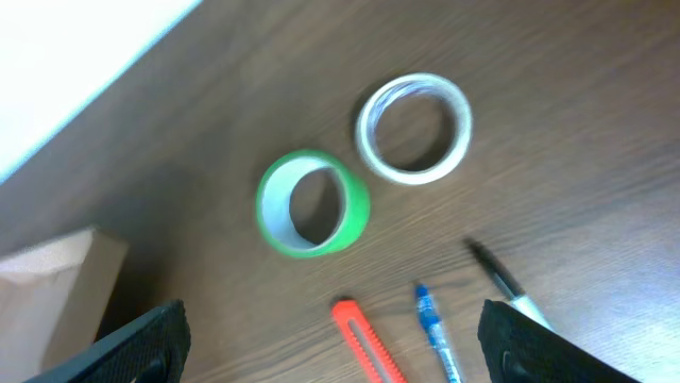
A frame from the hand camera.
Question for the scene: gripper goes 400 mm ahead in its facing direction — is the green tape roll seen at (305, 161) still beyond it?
no
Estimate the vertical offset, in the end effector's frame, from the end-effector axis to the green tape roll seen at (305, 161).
1.2 in down
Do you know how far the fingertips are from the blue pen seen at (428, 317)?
8.5 in
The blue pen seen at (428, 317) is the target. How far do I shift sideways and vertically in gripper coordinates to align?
3.0 in right; 5.6 in down
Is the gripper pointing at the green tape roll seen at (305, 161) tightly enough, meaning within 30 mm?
no
